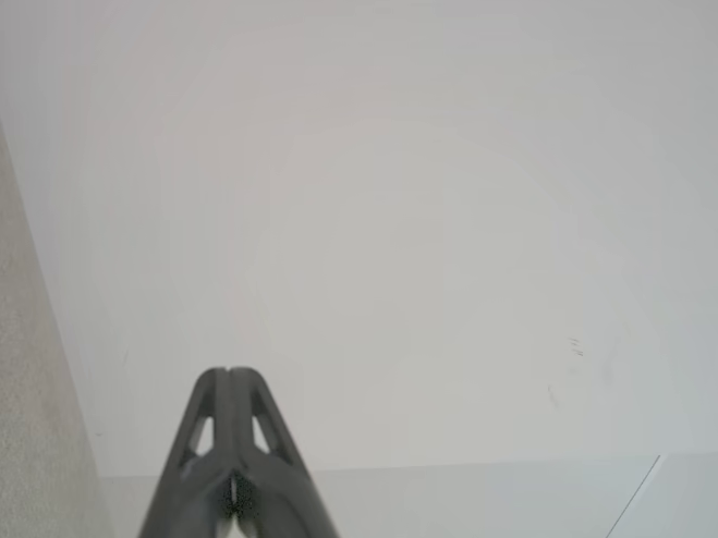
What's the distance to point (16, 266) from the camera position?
304 mm

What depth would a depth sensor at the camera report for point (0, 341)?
272 mm

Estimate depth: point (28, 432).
307 mm

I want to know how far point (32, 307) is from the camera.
327 mm

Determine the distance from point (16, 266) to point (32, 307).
38 mm

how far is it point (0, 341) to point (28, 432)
76 mm

